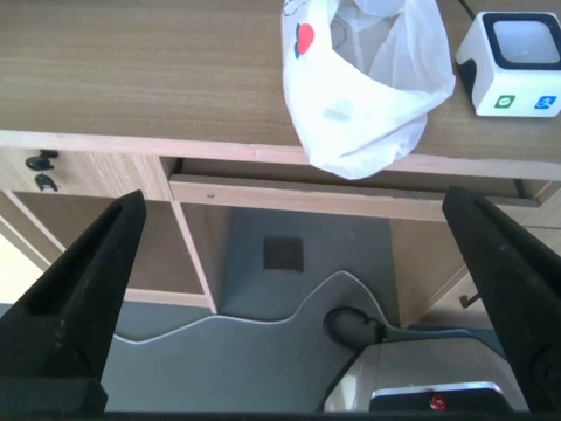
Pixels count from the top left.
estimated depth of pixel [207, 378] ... 36.7 inches
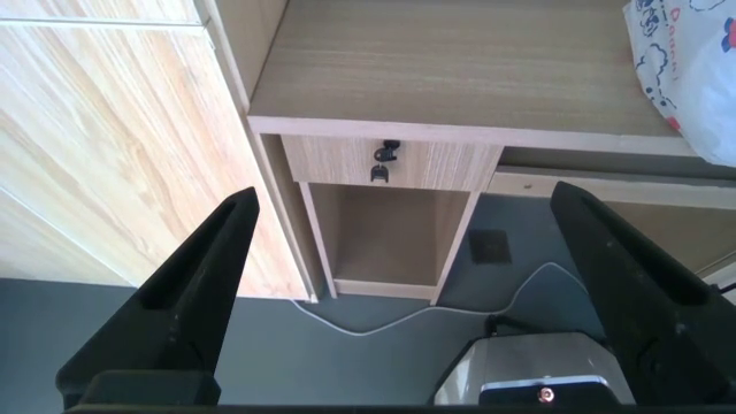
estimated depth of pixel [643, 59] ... 17.9 inches
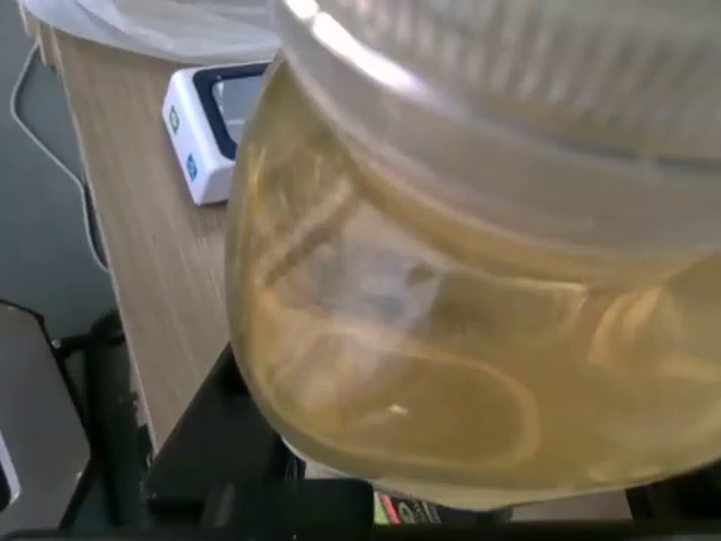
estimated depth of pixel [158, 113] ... 17.0 inches
